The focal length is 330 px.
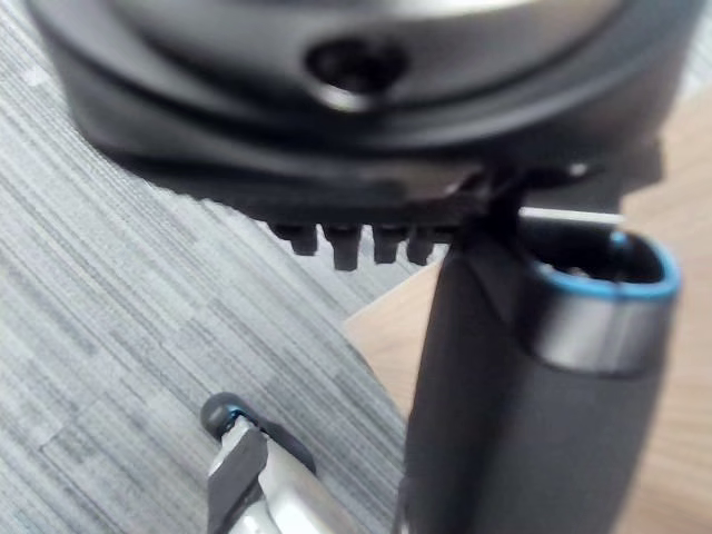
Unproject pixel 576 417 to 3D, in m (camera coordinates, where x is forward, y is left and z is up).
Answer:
(0.045, -0.028, -0.018)

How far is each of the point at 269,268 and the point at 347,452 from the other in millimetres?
333

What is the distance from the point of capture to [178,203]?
562 mm

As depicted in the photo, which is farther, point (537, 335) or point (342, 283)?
point (342, 283)

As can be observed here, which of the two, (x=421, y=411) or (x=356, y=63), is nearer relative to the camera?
(x=356, y=63)

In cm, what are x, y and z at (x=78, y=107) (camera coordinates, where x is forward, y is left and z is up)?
(5.6, 5.0, 3.1)

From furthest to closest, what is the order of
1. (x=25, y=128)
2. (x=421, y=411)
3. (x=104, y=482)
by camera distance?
(x=25, y=128)
(x=104, y=482)
(x=421, y=411)

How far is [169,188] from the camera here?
63mm

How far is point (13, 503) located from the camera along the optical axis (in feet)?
1.365

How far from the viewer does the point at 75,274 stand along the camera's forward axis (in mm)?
496

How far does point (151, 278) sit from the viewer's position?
1.719ft

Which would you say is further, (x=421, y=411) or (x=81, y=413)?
(x=81, y=413)

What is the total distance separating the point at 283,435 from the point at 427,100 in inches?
22.01

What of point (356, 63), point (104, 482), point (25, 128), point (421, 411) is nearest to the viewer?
point (356, 63)

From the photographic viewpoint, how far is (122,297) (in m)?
0.507

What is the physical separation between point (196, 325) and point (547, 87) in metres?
0.574

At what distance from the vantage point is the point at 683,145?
118mm

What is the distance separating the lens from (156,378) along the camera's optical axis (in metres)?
0.495

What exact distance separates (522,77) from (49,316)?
25.68 inches

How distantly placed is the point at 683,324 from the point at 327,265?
524mm

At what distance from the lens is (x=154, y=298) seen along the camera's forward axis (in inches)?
20.39

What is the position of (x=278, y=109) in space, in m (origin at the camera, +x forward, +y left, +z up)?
(0.046, 0.013, 0.025)

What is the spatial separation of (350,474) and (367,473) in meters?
0.028
